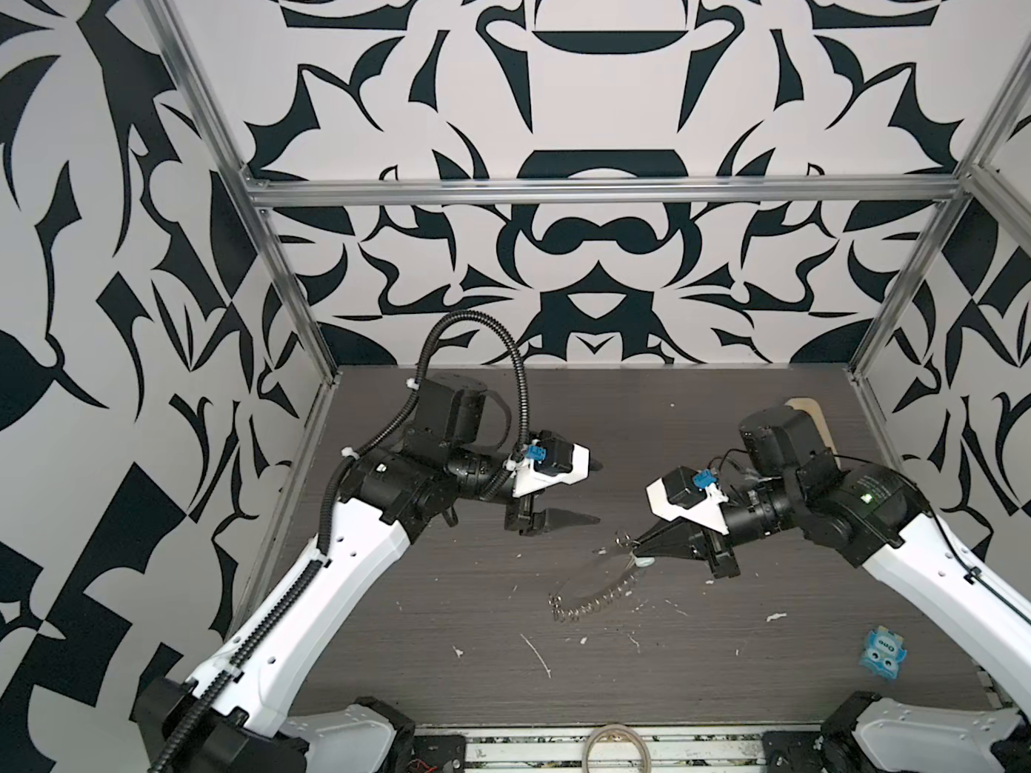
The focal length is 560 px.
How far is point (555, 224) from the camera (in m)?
1.014
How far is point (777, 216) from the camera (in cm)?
101.0
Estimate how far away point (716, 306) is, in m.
1.163
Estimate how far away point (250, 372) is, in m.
0.997
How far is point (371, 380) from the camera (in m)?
1.235
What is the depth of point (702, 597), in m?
0.909
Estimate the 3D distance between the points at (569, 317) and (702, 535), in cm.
69.9
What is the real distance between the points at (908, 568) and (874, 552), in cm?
2.7
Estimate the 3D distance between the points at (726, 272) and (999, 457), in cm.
55.3
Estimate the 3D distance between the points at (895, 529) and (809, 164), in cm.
71.2
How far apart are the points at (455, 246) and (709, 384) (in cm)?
61.1
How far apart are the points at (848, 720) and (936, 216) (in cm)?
84.3
